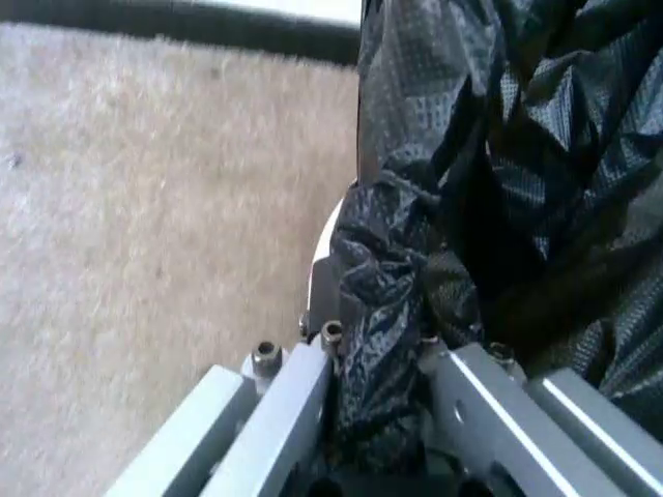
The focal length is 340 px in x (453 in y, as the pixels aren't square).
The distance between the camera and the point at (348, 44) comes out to 430 mm.
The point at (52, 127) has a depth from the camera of 400 mm.
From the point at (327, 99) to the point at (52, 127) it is 338 mm.
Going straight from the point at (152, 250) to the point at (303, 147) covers 201 mm.
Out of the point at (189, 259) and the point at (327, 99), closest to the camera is the point at (189, 259).
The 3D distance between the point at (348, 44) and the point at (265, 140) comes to 142 mm.
